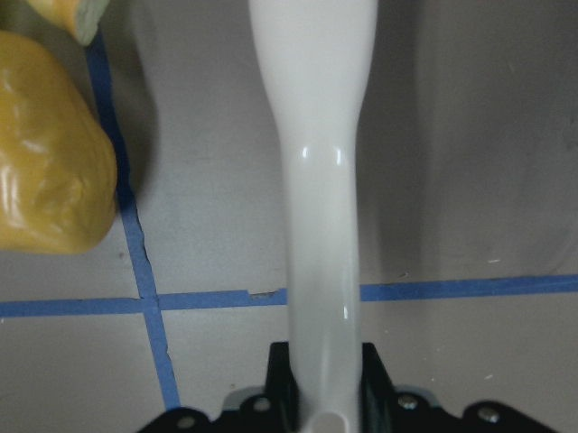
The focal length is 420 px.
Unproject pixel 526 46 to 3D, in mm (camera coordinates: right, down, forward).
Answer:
(98, -71, 173)

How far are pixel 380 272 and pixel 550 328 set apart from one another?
0.306 ft

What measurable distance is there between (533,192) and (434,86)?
68 mm

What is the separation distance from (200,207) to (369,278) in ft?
0.301

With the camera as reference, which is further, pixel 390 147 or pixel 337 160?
pixel 390 147

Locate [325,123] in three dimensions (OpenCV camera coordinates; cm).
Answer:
(1.1, -2.8, 12.5)

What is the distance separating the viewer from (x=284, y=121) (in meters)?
0.129

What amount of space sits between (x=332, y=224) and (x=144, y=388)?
18.4 centimetres

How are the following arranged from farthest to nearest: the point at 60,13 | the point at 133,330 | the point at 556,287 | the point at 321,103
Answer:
the point at 133,330 → the point at 556,287 → the point at 60,13 → the point at 321,103

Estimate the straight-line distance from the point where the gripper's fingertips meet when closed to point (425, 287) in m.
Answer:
0.080

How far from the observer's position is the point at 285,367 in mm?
137

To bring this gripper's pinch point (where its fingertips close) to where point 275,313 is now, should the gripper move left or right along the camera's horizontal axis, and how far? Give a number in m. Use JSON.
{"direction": "left", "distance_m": 0.020}

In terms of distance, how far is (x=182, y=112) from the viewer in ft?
0.630

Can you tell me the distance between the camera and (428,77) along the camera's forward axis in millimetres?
179

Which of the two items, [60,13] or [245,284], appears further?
[245,284]

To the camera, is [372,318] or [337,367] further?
[372,318]

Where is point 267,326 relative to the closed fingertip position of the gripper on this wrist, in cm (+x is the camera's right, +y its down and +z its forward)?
(-2.4, 0.1, 6.6)

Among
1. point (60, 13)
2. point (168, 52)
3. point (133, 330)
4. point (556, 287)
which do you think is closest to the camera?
point (60, 13)

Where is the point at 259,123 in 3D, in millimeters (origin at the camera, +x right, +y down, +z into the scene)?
(-14, -43, 191)

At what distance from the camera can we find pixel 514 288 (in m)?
0.209

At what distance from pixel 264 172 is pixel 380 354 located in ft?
0.385

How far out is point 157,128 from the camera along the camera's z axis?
195 mm

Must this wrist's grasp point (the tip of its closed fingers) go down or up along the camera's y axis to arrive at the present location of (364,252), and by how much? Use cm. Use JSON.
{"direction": "up", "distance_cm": 4.1}

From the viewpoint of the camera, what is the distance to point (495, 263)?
205 millimetres

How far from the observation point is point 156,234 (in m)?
0.214

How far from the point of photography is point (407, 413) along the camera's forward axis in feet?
0.354

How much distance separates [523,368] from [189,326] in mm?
182
